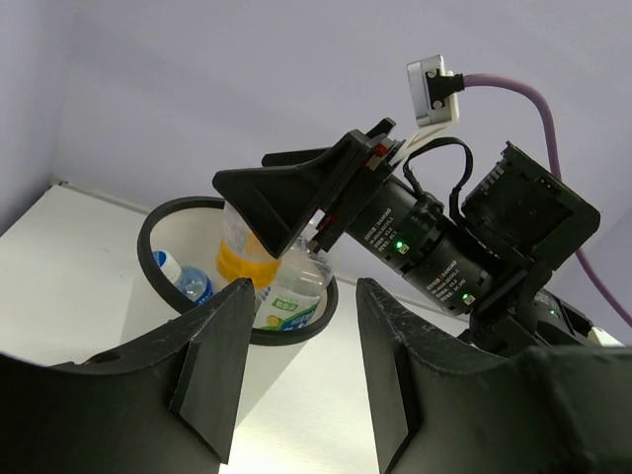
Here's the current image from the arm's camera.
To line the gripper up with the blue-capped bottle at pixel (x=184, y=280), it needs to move 12.3 cm left.
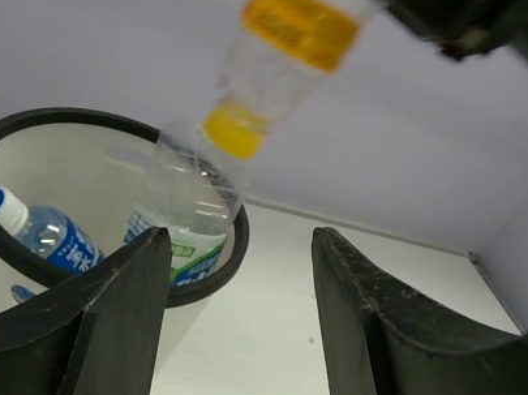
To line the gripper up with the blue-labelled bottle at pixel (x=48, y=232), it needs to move 14.1 cm left.
